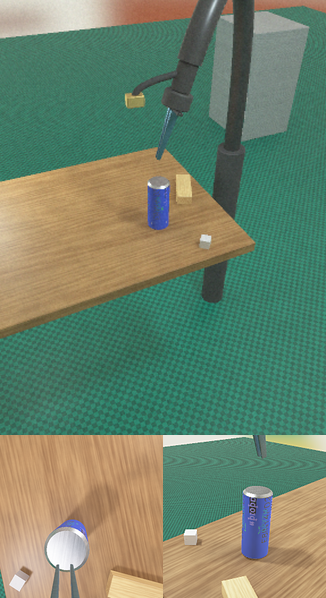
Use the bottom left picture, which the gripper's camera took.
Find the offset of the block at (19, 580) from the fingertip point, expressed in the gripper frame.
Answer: left: 3.3 in, then down: 5.6 in, then forward: 5.6 in
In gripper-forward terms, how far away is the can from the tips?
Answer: about 2.3 in
